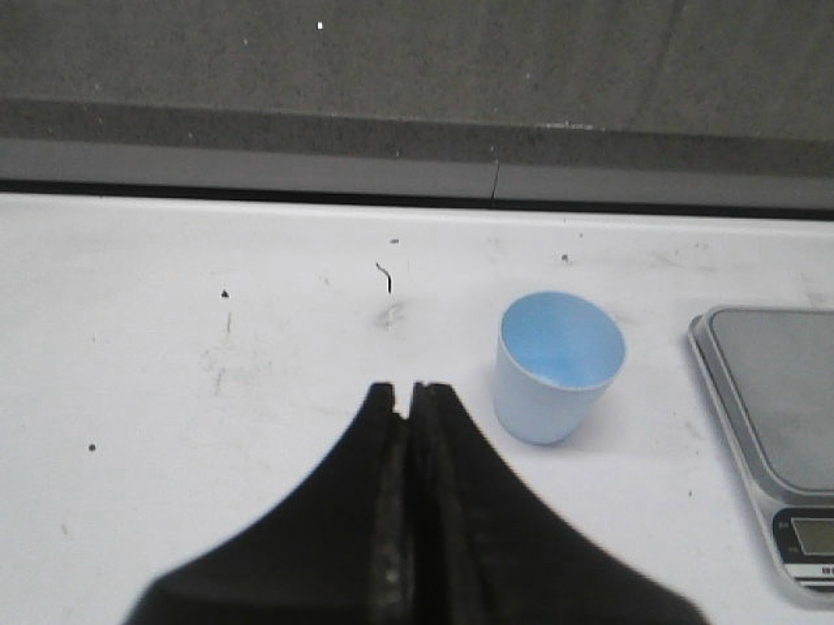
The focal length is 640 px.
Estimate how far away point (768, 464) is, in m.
0.384
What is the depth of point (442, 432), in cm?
10.2
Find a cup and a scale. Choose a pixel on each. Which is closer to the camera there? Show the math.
Cup: pixel (557, 365), depth ≈ 44.9 cm
Scale: pixel (770, 430), depth ≈ 39.9 cm
Depths: 39.9 < 44.9
Closer: scale
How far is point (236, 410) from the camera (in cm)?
42.5
